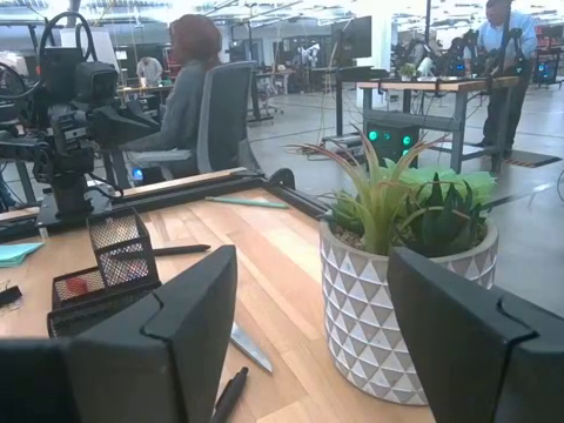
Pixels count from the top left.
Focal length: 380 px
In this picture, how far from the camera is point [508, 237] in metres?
2.20 m
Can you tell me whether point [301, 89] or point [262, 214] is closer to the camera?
Point [262, 214]
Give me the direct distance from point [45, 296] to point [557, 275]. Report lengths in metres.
2.12 m
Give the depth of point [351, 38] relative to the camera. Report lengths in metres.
3.51 m
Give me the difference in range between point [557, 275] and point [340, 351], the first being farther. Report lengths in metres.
1.52 m
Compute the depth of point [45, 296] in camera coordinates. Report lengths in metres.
0.46 m
